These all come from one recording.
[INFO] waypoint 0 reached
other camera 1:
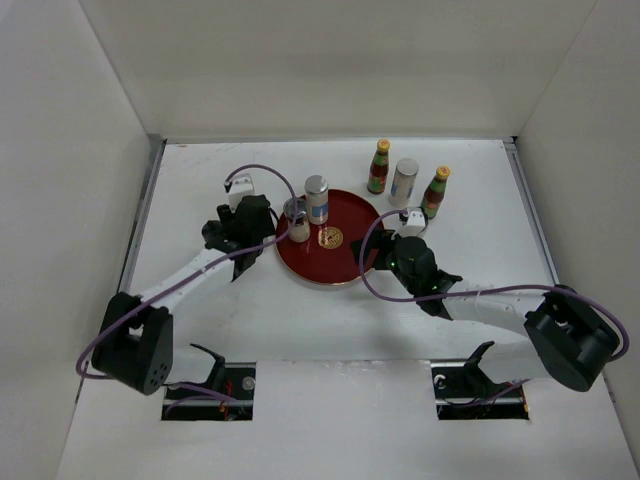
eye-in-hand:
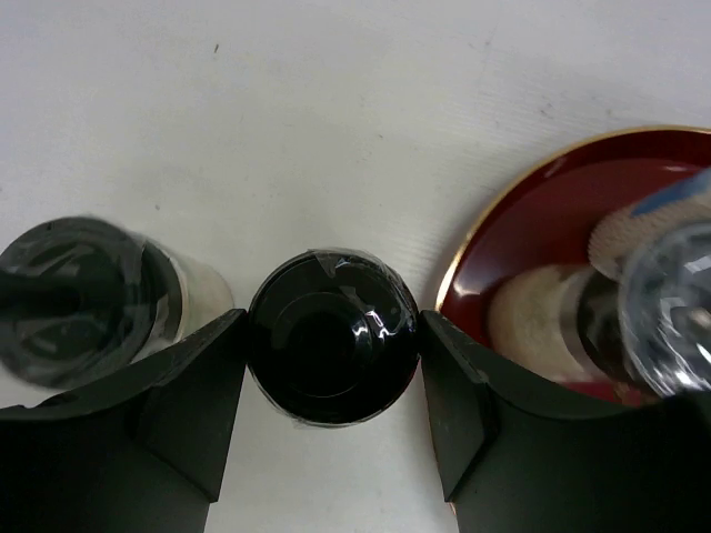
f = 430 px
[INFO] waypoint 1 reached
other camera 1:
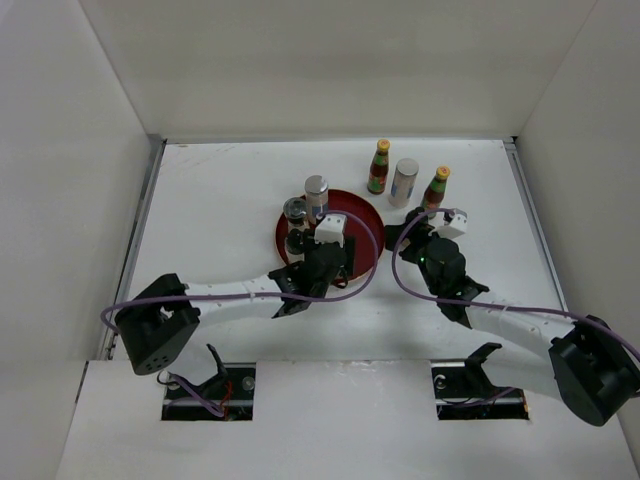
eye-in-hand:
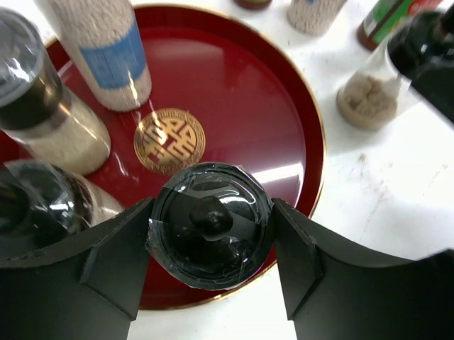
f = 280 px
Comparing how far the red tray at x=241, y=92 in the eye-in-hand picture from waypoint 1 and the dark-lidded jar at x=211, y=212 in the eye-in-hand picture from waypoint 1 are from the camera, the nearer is the dark-lidded jar.
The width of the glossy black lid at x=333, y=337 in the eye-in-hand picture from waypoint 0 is 5 centimetres.
